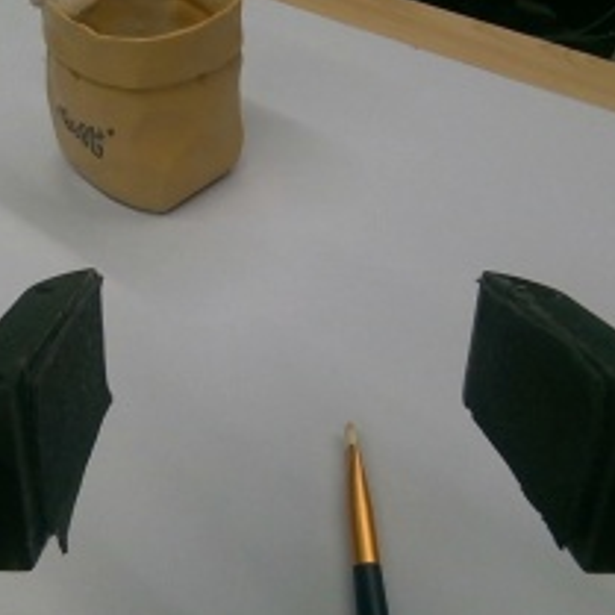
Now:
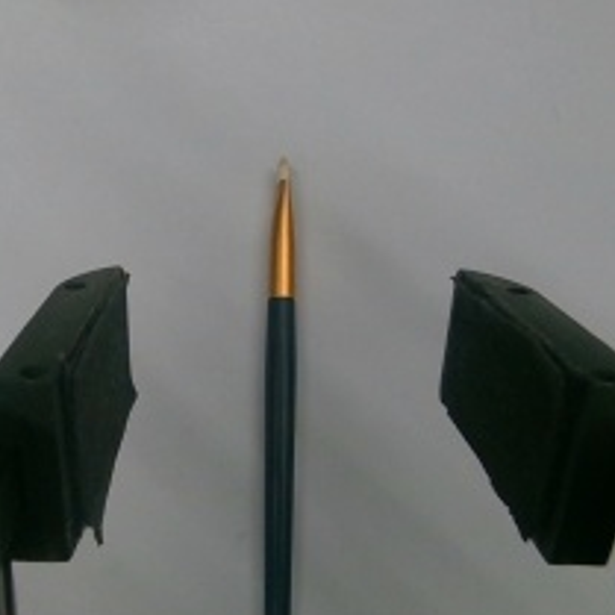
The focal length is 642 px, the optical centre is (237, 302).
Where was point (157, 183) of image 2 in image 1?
[229, 450]
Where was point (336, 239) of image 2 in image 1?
[409, 498]
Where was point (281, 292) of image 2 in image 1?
[365, 557]
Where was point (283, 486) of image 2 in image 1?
out of view
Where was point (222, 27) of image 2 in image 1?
[276, 306]
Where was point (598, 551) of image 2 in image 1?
on the gripper
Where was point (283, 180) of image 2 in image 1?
[351, 442]
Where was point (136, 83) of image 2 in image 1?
[204, 358]
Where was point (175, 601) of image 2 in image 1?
out of view
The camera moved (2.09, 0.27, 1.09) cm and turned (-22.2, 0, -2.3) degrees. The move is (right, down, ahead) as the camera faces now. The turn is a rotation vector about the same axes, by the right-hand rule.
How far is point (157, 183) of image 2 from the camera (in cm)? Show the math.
Same point in image 1: (229, 450)
Lens distortion: small
With the camera's turn undone = (229, 450) rotated by (22.2, 0, 2.3) degrees = (228, 197)
Shift in x = 228 − 157 = 71 px
Pixels from centre = 228 − 237 = -9 px
Depth = (focal length × move right − pixels from centre × move ahead) ÷ shift = (642 × 2.09 − (-9) × 1.09) ÷ 71 = (1341.78 − (-9.81)) ÷ 71 = 1351.59 ÷ 71 = 19.0 cm
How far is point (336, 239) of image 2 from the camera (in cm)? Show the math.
Same point in image 1: (409, 498)
Lens distortion: small
With the camera's turn undone = (409, 498) rotated by (22.2, 0, 2.3) degrees = (399, 250)
Shift in x = 399 − 336 = 63 px
Pixels from centre = 399 − 237 = 162 px
Depth = (focal length × move right − pixels from centre × move ahead) ÷ shift = (642 × 2.09 − 162 × 1.09) ÷ 63 = (1341.78 − 176.58) ÷ 63 = 1165.2 ÷ 63 = 18.5 cm
